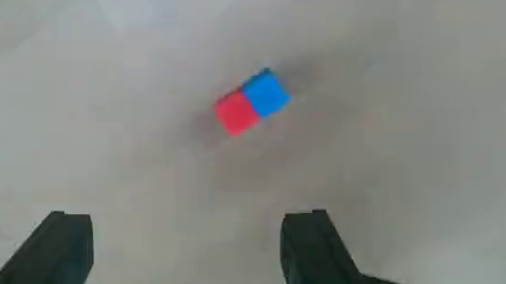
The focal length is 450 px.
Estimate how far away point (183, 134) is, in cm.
48.9
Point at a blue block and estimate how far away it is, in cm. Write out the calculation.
Location: (270, 93)
Edge pixels: (254, 77), (277, 110)
Apparent size = √((277 - 254)² + (110 - 77)²) = 40 px
Real size ≈ 4.1 cm
Distance = focal length · real size / apparent size = 450 · 4.1 / 40 = 46.1 cm
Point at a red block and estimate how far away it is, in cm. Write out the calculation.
Location: (235, 111)
Edge pixels: (225, 95), (246, 129)
Apparent size = √((246 - 225)² + (129 - 95)²) = 40 px
Real size ≈ 4.1 cm
Distance = focal length · real size / apparent size = 450 · 4.1 / 40 = 46.1 cm
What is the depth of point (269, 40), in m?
0.470
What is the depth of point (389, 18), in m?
0.466
